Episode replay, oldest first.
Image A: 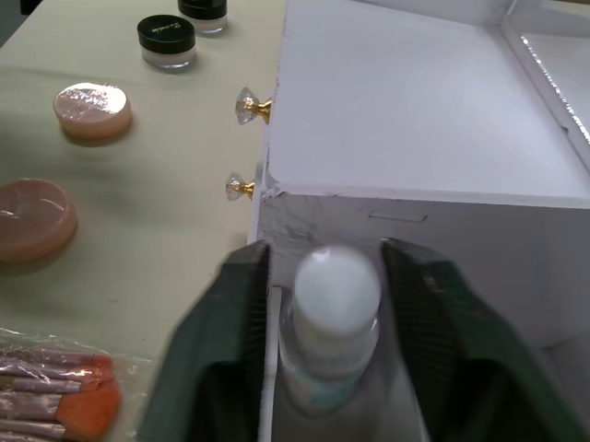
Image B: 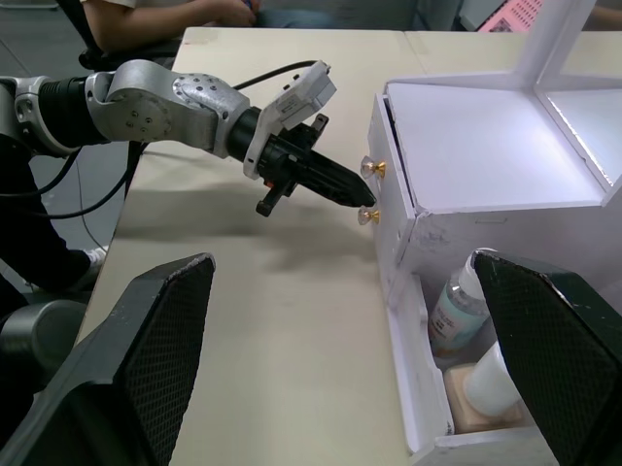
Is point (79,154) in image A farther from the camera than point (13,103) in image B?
No.
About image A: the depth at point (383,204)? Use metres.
0.110 meters.
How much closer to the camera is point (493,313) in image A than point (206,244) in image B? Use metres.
0.278 meters.
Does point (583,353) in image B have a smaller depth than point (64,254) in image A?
Yes.
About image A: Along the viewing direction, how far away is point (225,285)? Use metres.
0.071 meters.
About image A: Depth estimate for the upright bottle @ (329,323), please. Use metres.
0.092 meters.
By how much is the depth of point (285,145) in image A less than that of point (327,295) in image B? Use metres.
0.190 meters.
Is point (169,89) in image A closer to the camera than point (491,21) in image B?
Yes.
